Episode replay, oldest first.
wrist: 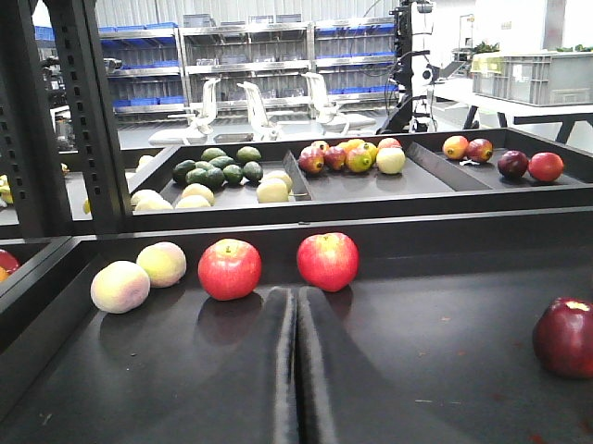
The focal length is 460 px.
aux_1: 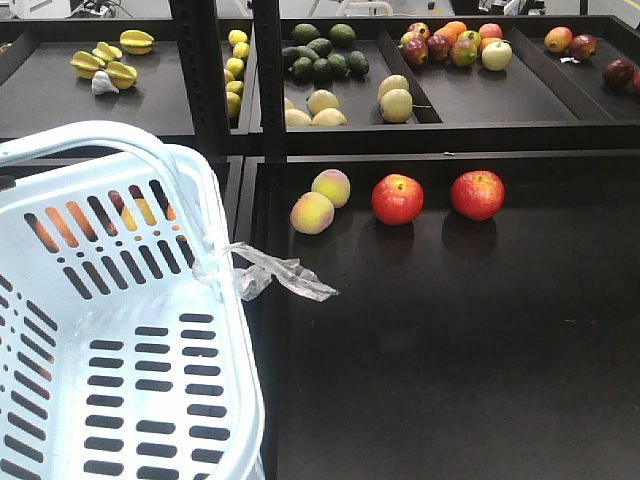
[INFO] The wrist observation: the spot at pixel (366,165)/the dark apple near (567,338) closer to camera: the dark apple near (567,338)
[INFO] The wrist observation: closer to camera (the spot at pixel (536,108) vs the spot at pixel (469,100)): the spot at pixel (536,108)
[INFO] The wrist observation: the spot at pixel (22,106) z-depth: 31.1 inches
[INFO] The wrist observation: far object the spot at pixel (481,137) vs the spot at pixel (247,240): the spot at pixel (481,137)
